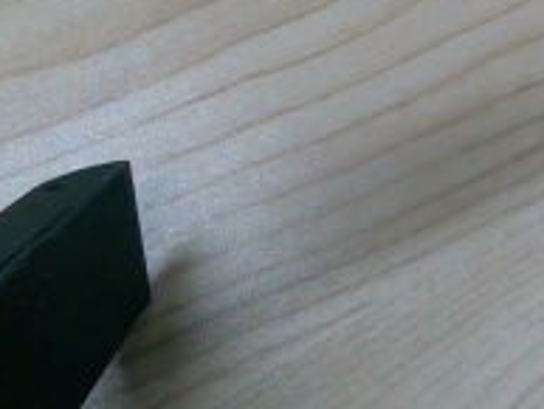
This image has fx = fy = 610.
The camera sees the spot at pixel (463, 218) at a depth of 10.0cm.
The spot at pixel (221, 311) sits 10.0cm from the camera.
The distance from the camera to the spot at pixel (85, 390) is 7.8cm.
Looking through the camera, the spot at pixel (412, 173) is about 10.4cm away.
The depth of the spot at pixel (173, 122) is 11.4cm.
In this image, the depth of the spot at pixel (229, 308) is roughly 10.0cm.
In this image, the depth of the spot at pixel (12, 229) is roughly 7.2cm.
